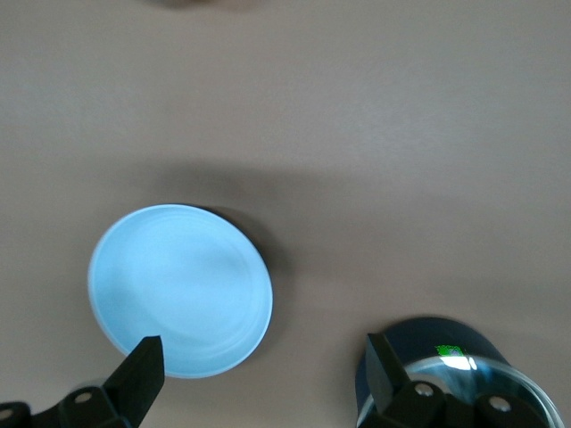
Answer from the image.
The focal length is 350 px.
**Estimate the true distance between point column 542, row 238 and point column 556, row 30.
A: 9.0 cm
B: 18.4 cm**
B: 18.4 cm

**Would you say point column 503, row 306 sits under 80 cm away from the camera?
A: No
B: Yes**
B: Yes

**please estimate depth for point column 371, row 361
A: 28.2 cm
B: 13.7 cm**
B: 13.7 cm

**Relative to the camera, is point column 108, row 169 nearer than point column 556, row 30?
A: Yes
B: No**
B: No

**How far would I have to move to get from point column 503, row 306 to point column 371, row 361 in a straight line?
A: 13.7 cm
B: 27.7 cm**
B: 27.7 cm

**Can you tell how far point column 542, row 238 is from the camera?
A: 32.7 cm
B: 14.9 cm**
A: 32.7 cm

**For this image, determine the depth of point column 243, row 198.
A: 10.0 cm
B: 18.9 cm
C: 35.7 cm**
C: 35.7 cm

